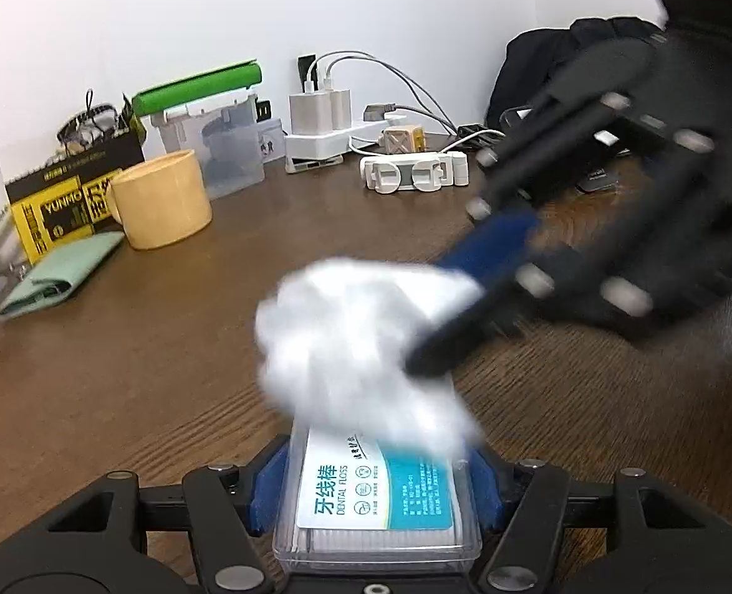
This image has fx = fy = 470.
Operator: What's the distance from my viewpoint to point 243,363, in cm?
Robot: ~23.7 cm
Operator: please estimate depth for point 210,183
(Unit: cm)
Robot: ~52.0 cm
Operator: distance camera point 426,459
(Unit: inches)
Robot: ~4.4 in
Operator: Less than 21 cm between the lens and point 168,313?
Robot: no
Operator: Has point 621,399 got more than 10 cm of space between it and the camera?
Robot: yes
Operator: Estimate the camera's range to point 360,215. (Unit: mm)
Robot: ~402 mm
